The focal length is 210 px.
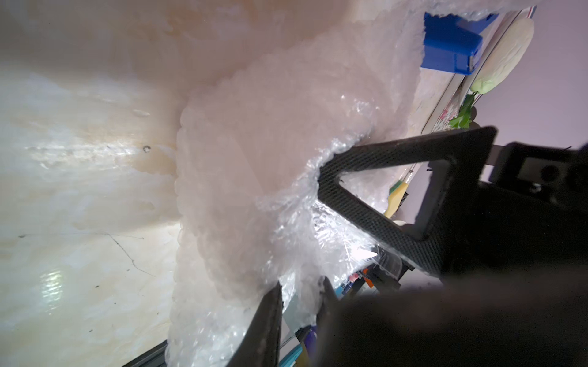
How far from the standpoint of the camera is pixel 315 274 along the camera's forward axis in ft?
0.310

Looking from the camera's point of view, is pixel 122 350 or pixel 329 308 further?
pixel 122 350

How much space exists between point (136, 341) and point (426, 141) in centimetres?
28.2

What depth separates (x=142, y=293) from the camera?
6.57 inches

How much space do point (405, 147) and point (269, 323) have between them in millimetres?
80

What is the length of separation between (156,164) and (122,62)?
0.050 metres

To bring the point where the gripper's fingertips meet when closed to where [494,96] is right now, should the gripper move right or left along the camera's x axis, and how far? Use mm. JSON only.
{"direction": "right", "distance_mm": 522}

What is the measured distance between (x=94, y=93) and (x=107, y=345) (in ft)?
0.663

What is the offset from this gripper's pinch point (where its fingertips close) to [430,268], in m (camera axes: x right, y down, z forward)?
(0.066, -0.009, 0.005)

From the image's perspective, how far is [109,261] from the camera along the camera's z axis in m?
0.133

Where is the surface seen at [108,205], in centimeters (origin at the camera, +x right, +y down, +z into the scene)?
(-10.3, 1.4, 11.4)

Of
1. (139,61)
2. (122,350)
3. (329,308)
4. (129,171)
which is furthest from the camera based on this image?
(122,350)

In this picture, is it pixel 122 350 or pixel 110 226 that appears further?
pixel 122 350

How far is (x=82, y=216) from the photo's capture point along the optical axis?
10.9cm

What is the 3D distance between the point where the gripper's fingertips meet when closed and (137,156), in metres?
0.105

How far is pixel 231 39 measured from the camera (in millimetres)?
109

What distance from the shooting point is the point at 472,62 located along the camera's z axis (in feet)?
0.602

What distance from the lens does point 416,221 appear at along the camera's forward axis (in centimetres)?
10.6

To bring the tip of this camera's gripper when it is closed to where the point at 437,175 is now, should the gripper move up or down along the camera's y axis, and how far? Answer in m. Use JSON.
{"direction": "up", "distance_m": 0.052}

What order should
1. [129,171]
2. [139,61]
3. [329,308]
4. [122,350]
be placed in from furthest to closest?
[122,350], [129,171], [139,61], [329,308]

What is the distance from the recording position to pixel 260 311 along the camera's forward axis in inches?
2.88

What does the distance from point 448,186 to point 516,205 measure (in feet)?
0.083

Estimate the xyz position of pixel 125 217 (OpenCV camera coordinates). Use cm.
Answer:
(-10.2, 2.2, 12.4)

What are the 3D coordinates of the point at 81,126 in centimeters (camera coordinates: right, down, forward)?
(-9.3, -2.1, 8.9)

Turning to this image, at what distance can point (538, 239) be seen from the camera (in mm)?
78

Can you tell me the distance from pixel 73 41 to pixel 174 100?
3.8 centimetres

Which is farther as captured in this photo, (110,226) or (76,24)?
(110,226)
